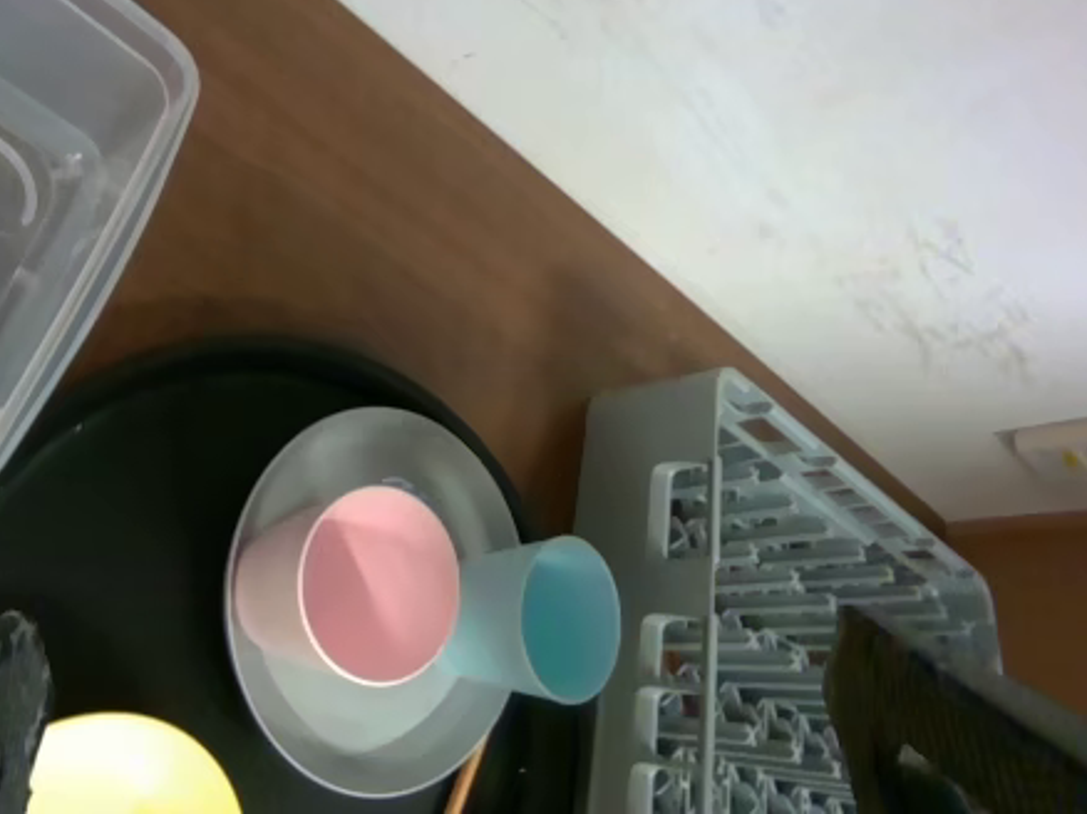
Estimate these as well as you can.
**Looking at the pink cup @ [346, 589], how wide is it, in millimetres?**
96 millimetres.

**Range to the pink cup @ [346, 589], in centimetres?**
33.2 centimetres.

